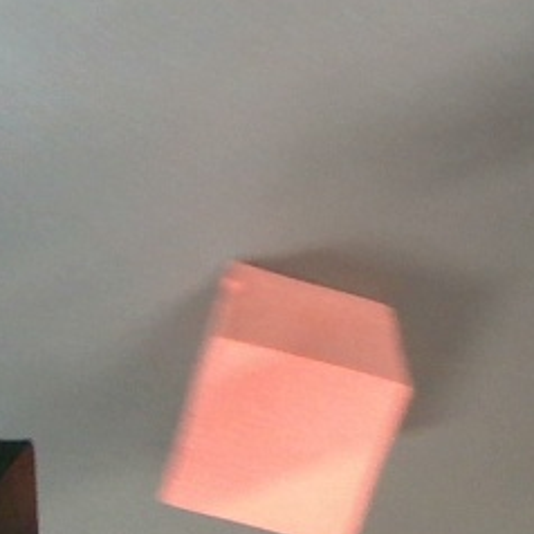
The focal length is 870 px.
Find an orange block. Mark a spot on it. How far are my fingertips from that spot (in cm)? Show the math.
Where the fingertips would meet: pixel (293, 497), depth ≈ 16.4 cm
Orange block: pixel (290, 407), depth ≈ 25.4 cm
Forward = object depth - fingertip depth = 25.4 - 16.4 = 9.0 cm
Right of the fingertips ≈ -0.6 cm
Down from the fingertips ≈ 0.7 cm
Straight-line distance = √(forward² + right² + down²) = √(9.0² + (-0.6)² + 0.7²) = 9.0 cm
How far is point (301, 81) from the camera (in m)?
0.292
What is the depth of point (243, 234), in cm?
30.5
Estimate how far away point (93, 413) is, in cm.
32.1
